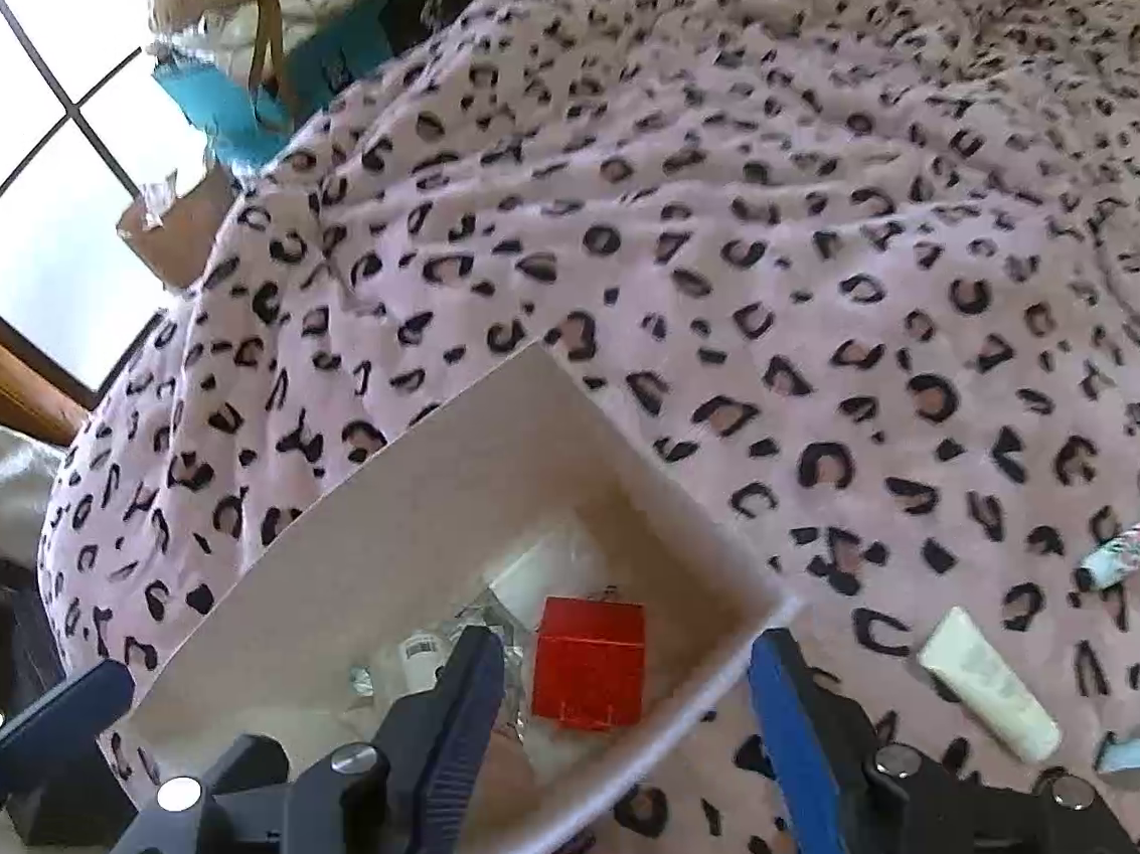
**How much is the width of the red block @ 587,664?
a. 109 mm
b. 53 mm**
b

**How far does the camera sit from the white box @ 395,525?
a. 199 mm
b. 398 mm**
a

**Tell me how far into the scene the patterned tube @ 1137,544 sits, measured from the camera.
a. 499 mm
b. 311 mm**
b

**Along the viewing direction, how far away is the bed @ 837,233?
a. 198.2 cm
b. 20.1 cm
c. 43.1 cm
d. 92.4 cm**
c

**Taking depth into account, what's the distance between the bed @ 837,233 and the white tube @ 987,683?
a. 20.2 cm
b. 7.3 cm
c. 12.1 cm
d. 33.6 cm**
d

